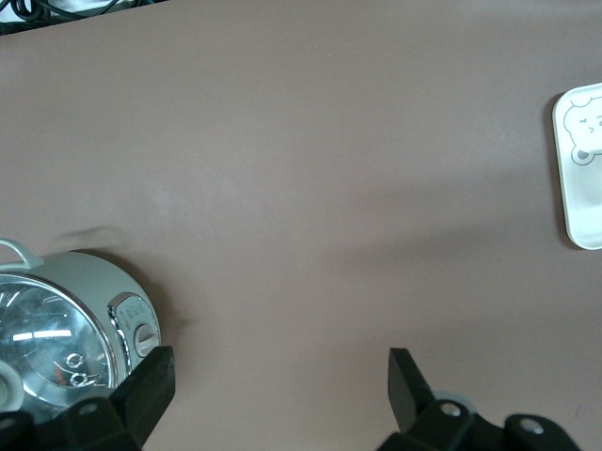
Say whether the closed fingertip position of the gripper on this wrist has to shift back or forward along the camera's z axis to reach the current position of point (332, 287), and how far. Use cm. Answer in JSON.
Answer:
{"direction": "forward", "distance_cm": 36.2}

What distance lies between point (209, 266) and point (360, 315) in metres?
0.23

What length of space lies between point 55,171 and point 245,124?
11.26 inches

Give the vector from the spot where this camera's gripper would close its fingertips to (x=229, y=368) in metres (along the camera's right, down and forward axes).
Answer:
(-0.100, 0.146, 0.378)

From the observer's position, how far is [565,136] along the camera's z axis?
0.49 metres

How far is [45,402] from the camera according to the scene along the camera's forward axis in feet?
1.54

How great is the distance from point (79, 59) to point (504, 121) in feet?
1.97

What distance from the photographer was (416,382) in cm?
12.1

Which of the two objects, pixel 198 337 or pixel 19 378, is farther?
pixel 198 337

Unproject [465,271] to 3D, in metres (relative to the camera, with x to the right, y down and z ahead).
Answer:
(0.230, 0.059, 0.519)

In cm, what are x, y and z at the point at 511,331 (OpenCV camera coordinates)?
(30.1, 14.8, 52.5)

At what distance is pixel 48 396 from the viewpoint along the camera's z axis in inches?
18.59

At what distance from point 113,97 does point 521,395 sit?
2.400 ft

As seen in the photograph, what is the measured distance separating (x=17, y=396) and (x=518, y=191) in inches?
25.87

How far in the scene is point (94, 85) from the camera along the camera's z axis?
51.0cm

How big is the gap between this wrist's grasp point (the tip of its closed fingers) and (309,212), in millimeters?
364

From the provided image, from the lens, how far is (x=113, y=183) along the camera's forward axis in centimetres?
52.2

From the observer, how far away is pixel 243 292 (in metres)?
0.53

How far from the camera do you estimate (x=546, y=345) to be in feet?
1.72

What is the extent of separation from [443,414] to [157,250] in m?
0.49

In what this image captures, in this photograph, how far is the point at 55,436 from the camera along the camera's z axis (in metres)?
0.10

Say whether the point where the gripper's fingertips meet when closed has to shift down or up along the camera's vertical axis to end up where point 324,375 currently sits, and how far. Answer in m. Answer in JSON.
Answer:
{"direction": "down", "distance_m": 0.154}

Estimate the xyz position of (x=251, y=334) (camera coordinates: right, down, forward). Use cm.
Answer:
(-7.7, 15.4, 53.6)

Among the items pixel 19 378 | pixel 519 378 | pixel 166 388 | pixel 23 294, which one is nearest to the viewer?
pixel 166 388

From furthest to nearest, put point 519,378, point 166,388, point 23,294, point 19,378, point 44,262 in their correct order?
point 519,378, point 23,294, point 44,262, point 19,378, point 166,388

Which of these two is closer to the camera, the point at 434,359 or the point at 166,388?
the point at 166,388

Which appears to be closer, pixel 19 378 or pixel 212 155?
pixel 19 378
